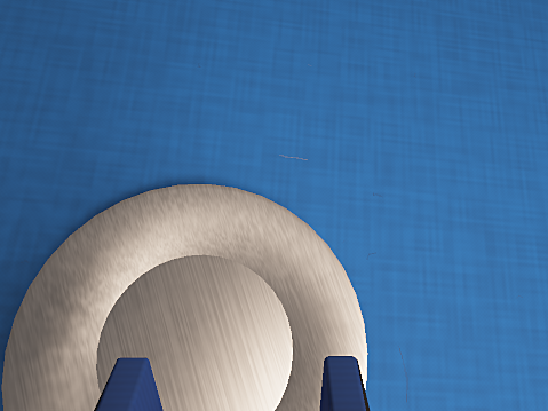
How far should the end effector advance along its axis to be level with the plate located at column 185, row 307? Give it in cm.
11.2
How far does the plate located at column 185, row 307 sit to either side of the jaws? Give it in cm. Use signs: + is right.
-4.8
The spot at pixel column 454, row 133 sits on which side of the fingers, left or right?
right
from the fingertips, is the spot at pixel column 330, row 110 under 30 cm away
yep
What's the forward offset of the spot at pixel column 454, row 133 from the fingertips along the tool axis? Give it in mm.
223
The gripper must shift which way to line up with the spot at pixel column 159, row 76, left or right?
left
